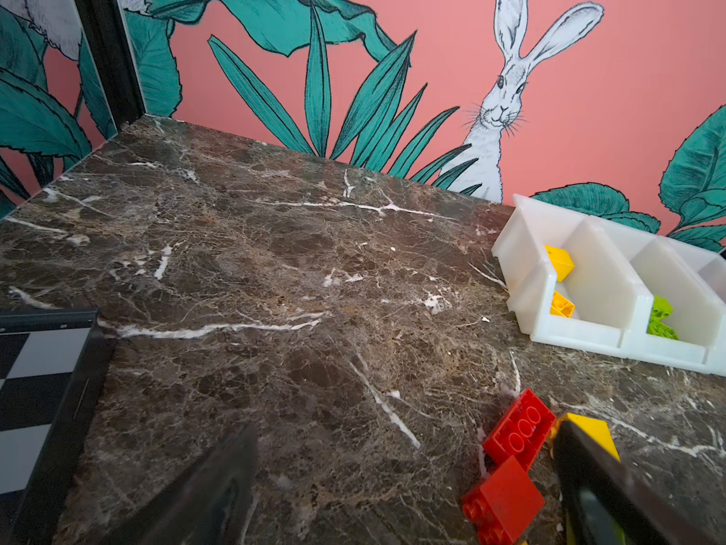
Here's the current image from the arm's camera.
<question>Looking at the gripper, is the chessboard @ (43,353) off to its left or its right? Answer in a sentence.</question>
<answer>Horizontally, the chessboard is offset from the gripper to the left.</answer>
<question>How far forward until the jaws are level with the chessboard? Roughly is fine. Answer in a sentence.</question>
<answer>Only counting the approach direction, the chessboard is forward of the fingertip plane by 7 centimetres.</answer>
